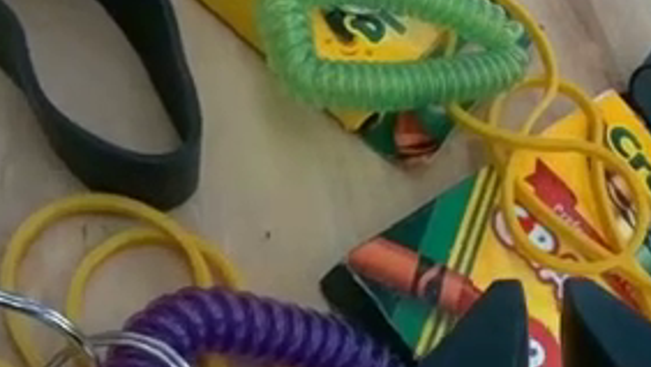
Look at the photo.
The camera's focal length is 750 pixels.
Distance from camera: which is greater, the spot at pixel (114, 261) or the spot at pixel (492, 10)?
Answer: The spot at pixel (492, 10).
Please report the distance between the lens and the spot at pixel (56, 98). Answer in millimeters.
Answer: 143 millimeters.
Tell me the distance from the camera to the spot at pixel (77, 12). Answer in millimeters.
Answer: 154 millimeters.
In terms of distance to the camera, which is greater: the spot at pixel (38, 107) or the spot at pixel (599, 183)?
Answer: The spot at pixel (599, 183).
